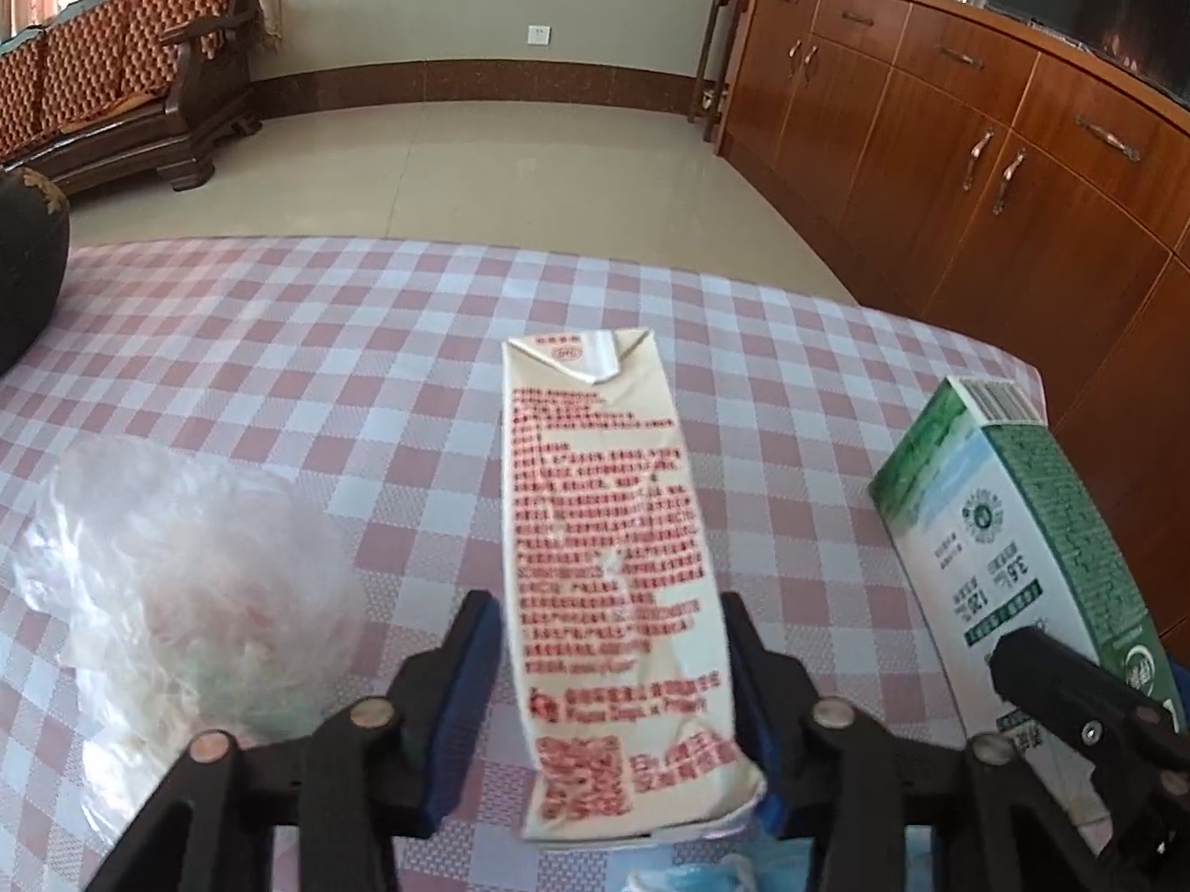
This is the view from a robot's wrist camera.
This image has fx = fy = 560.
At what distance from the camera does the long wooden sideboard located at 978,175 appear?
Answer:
0.742 m
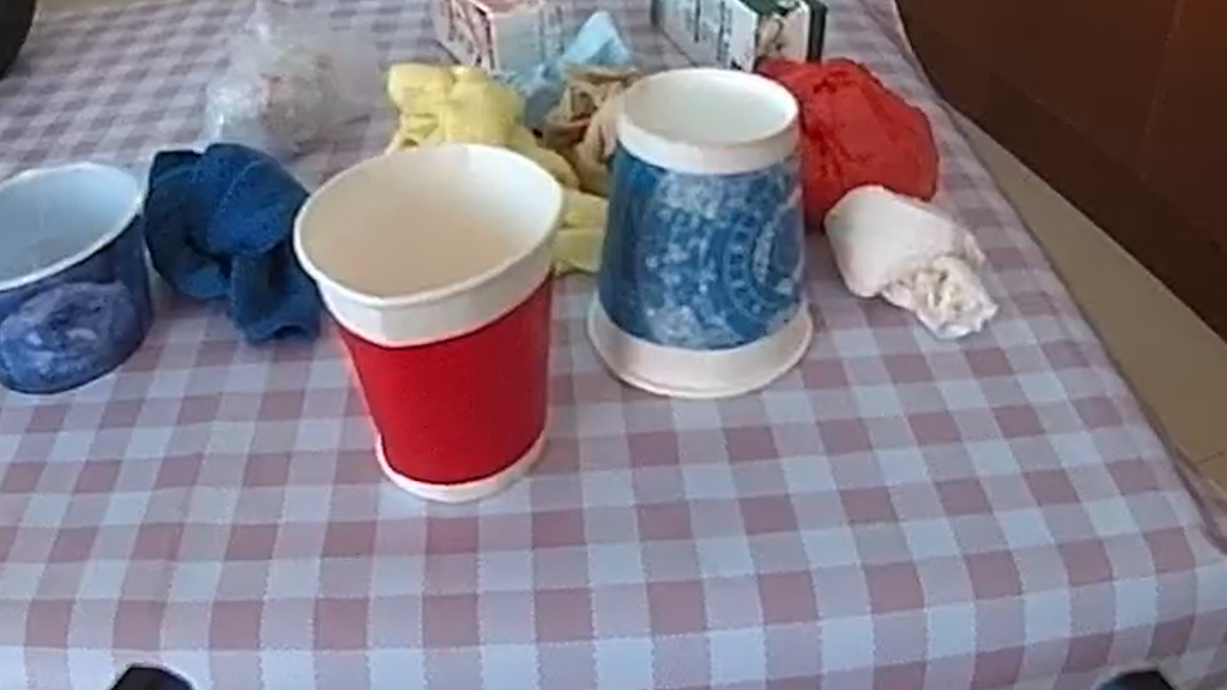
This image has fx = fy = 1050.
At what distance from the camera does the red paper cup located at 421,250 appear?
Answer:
0.252 m
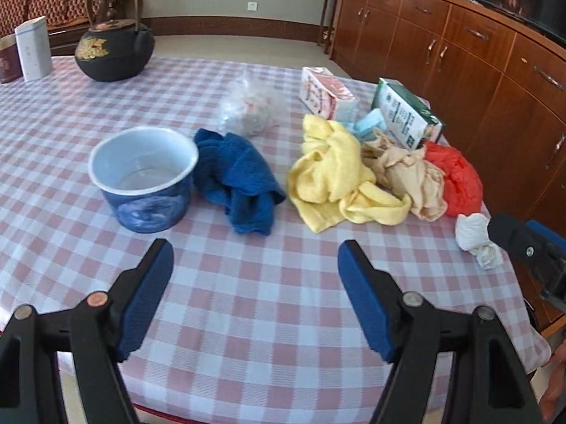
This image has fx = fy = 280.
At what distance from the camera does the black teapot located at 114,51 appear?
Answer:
0.369 m
